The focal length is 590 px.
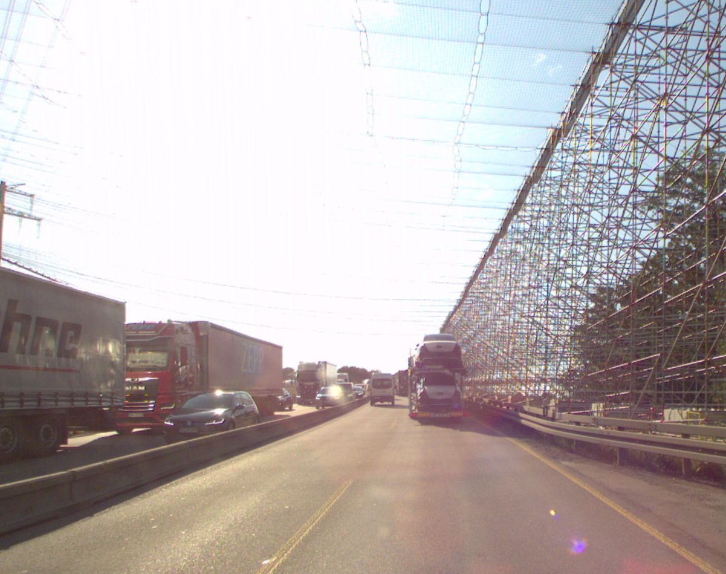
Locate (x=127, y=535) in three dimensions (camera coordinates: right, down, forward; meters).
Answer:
(-2.45, 2.58, 6.15)

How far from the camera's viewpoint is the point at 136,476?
9297 mm

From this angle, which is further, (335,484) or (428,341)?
(428,341)

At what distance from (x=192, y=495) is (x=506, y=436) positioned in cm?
1127

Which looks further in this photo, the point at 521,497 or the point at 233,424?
the point at 233,424

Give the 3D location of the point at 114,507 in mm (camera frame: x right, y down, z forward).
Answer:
(-3189, 2845, 7698)

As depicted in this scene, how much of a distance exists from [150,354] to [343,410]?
1406 cm

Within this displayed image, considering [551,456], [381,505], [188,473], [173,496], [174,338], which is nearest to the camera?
[381,505]

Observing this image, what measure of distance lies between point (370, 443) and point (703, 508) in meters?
10.3

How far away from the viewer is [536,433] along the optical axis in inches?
652

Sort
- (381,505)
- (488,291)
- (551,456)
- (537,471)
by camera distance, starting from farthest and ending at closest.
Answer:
(488,291)
(551,456)
(537,471)
(381,505)

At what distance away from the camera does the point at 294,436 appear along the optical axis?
18330 millimetres

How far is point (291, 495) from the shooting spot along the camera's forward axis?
8.14 meters

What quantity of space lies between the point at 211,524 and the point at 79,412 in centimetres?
1066

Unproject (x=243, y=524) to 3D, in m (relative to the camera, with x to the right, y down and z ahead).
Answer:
(-1.31, 2.60, 6.38)

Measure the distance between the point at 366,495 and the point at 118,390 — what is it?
11.2 metres

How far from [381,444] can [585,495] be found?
8.21m

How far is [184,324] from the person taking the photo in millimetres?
22772

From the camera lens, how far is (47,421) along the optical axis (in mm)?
14024

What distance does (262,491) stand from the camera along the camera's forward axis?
844cm

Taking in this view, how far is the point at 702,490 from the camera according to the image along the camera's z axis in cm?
741

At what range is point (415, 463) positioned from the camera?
1128 centimetres

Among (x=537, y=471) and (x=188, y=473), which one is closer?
(x=537, y=471)
